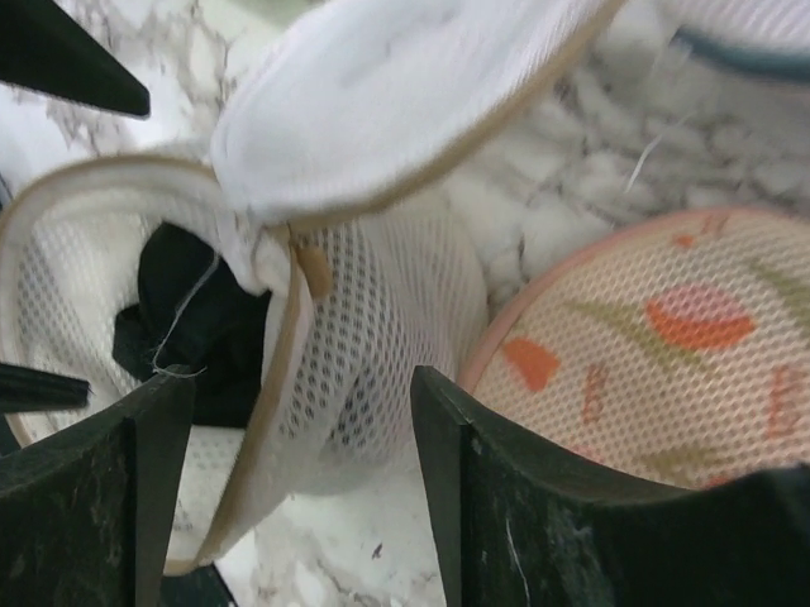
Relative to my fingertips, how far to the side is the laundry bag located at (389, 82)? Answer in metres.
It comes to 0.025 m to the right.
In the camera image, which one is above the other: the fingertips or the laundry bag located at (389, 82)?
The laundry bag located at (389, 82) appears above the fingertips in the camera image.
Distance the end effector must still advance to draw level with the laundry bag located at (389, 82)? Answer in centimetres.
5.7 cm.
